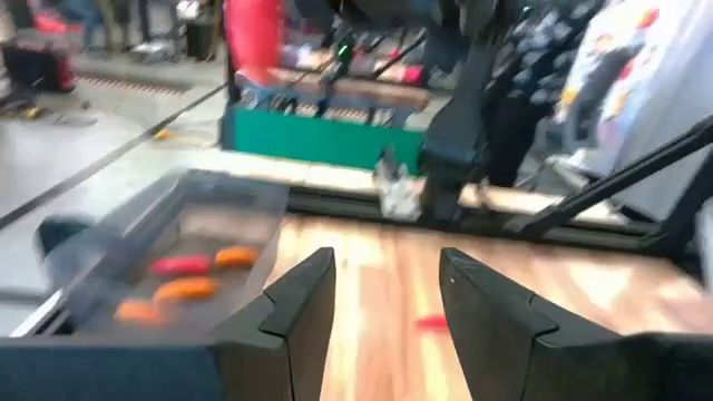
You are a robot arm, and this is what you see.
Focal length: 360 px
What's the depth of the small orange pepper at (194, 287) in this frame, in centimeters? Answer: approximately 35.2 cm
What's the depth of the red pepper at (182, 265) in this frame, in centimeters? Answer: approximately 37.8 cm
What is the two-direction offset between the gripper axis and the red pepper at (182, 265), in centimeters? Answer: left by 19.7 cm, down by 13.5 cm
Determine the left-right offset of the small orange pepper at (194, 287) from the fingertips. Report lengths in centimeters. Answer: left by 17.2 cm
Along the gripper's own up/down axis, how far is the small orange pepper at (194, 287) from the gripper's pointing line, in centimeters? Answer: down by 14.3 cm
